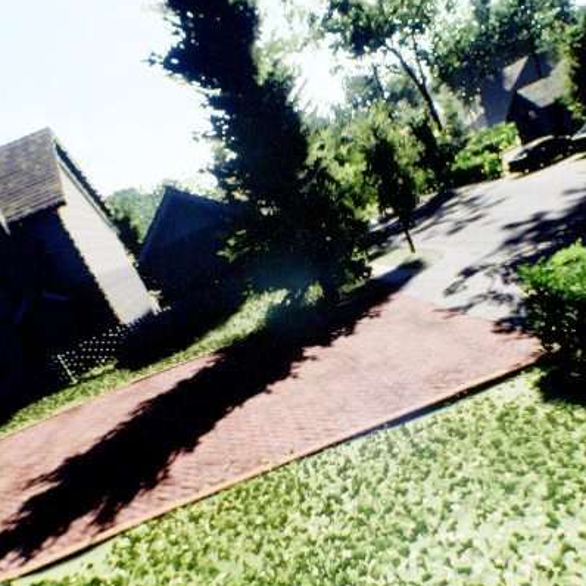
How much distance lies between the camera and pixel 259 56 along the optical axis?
17.8 metres

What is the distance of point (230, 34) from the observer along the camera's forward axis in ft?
53.3

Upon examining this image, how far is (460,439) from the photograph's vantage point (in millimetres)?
6583

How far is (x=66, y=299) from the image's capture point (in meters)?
22.4

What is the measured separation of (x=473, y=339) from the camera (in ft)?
34.0

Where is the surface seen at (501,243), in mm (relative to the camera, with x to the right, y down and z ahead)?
(7817, -1779, 17342)

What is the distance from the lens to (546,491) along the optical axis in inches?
192

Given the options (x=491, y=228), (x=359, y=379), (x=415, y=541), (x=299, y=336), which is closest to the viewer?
(x=415, y=541)

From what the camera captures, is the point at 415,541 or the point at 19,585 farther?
the point at 19,585

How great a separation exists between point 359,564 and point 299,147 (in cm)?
1488

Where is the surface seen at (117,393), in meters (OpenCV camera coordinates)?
(-5.88, 3.49, 16.13)

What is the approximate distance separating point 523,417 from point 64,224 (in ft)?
71.3

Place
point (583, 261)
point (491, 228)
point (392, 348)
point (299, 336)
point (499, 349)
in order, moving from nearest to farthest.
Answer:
point (583, 261) < point (499, 349) < point (392, 348) < point (299, 336) < point (491, 228)

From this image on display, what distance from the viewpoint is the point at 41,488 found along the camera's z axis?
33.3ft

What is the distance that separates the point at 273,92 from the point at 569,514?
15.8 meters

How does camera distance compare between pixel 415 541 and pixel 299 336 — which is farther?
pixel 299 336

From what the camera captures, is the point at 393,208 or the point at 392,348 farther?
the point at 393,208

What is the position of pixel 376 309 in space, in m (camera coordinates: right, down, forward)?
(2.85, 0.63, 15.74)

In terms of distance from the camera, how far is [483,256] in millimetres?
16640

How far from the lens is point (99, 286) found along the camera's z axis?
23161 millimetres

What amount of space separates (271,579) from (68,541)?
428 centimetres

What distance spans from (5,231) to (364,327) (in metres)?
16.9

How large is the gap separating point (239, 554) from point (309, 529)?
0.95 metres
